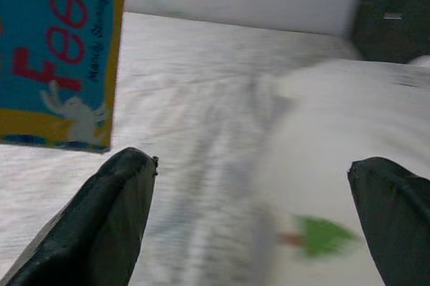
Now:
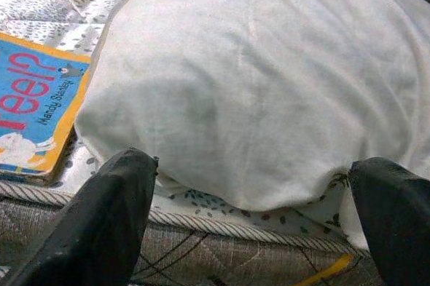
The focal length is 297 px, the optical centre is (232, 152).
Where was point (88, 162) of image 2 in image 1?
out of view
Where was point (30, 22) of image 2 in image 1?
[166, 231]
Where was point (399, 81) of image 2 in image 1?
out of view
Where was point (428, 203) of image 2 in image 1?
on the gripper
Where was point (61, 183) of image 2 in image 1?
out of view
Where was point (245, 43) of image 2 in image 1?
out of view
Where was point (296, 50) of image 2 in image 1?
out of view
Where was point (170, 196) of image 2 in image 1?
out of view
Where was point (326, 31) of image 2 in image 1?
out of view
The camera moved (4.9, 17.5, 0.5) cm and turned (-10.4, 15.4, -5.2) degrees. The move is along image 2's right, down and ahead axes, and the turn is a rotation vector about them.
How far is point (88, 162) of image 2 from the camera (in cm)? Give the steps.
Same point in image 1: out of view, so can't triangulate
Depth by eye ≈ 24.0 cm
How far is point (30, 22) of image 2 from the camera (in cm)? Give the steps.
Same point in image 1: (166, 231)
Lens distortion: small
With the camera's turn undone = (166, 231) rotated by (10.4, -15.4, 5.2) degrees = (73, 170)
Shift in y = 170 - 22 = 148 px
Pixels from centre = 170 - 152 = 18 px
Depth = (focal length * move down - pixels from centre * move ahead) / shift = (297 * 17.5 - 18 * 0.5) / 148 = (5197.5 - 9) / 148 = 5188.5 / 148 = 35.1 cm
